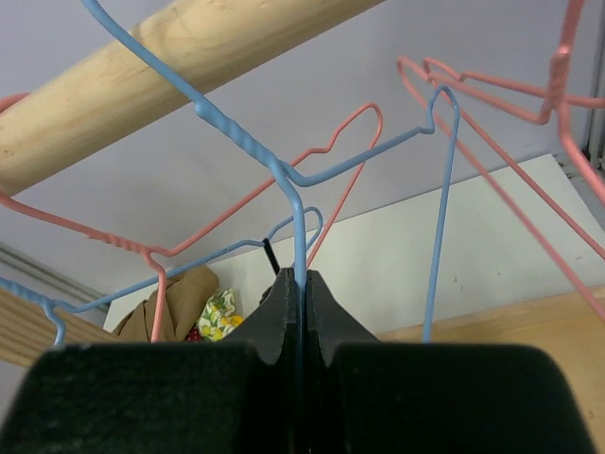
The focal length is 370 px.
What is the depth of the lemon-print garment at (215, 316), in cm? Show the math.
True size ≈ 8.4 cm
Edge pixels: (197, 330), (234, 304)
Size in the image = √((234 − 197)² + (330 − 304)²) = 45 px
Depth = focal length × true size / size in the image = 370 × 8.4 / 45 = 69.1 cm
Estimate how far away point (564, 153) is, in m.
0.67
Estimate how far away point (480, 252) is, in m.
0.62
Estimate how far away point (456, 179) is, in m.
0.72
